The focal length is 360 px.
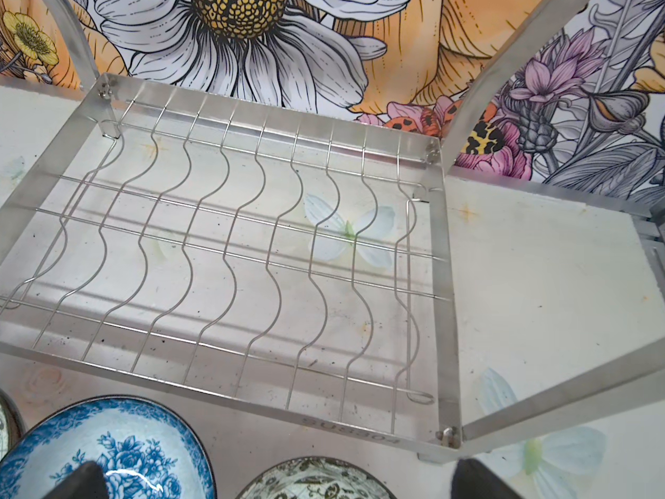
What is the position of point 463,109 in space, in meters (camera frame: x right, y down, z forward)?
(0.112, -0.116, 0.350)

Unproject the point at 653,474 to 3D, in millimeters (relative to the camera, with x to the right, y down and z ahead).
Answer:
(256, 172, 318)

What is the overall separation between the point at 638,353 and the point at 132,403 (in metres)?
0.232

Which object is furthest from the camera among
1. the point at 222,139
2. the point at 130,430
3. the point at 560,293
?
the point at 560,293

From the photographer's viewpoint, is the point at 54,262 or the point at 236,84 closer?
the point at 54,262

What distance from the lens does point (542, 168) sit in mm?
514

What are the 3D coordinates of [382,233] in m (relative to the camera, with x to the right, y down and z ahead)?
(0.050, -0.014, 0.401)

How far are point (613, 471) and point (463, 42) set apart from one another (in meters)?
0.387

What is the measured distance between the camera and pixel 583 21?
386 millimetres

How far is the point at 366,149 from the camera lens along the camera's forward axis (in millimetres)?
384

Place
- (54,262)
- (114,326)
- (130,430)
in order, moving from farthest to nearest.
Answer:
(54,262) → (114,326) → (130,430)

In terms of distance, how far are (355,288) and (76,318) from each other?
0.831 feet

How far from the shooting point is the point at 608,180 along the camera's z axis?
1.703ft

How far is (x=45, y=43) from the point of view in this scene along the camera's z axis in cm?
42.4

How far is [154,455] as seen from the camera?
0.683 feet

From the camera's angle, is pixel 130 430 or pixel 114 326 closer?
pixel 130 430

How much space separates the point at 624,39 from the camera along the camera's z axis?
0.395m

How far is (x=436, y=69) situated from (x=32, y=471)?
480 millimetres

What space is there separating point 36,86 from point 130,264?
34.6cm

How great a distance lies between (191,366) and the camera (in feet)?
0.917

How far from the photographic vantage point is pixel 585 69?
1.371 feet

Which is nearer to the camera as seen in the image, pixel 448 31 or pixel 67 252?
pixel 67 252

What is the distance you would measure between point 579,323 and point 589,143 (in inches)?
8.49
